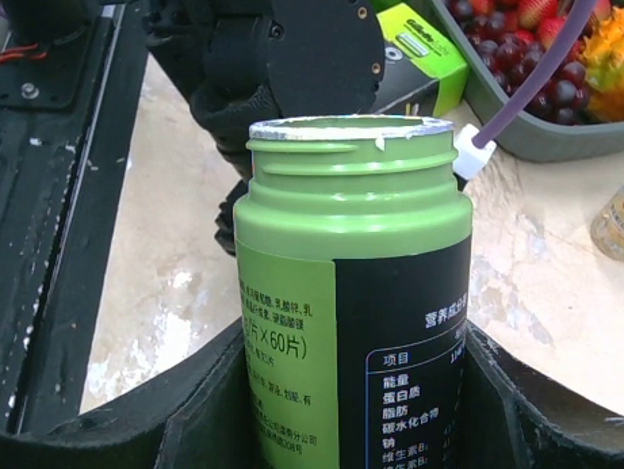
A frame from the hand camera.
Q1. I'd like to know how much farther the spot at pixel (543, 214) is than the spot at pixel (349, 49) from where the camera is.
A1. 24.7 cm

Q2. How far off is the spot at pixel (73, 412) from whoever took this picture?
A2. 36.0 cm

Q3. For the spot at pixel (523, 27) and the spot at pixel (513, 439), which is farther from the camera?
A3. the spot at pixel (523, 27)

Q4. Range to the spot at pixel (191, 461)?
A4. 8.2 cm

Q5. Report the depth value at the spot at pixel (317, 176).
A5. 9.1 cm

